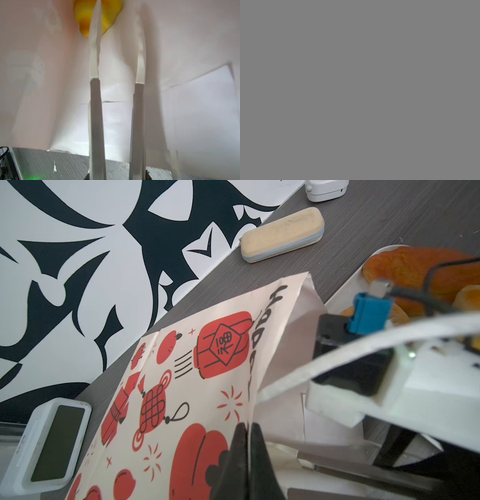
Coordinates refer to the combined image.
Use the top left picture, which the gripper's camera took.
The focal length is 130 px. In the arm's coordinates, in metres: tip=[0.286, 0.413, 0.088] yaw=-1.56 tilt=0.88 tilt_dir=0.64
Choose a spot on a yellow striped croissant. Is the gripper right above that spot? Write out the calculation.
Yellow striped croissant: at (84, 6)
Going straight down, the gripper lands at: (116, 179)
Offset right in the picture ~ -0.036 m
Offset up in the picture ~ 0.150 m
Picture right, in the arm's axes = (cos(yaw), sin(yaw)) = (cos(-1.56), sin(-1.56)) = (0.011, -1.000)
Picture up, in the arm's axes = (-sin(yaw), cos(yaw)) = (1.000, 0.011)
Move = offset right * picture right + offset up * picture up = -0.036 * (0.011, -1.000) + 0.150 * (1.000, 0.011) = (0.150, 0.038) m
Target = tip + move = (0.286, 0.413) + (0.150, 0.038) = (0.436, 0.451) m
Length of the move = sqrt(0.150**2 + 0.038**2) = 0.155 m
Lined up (within 0.02 m)? 0.155 >= 0.02, so no
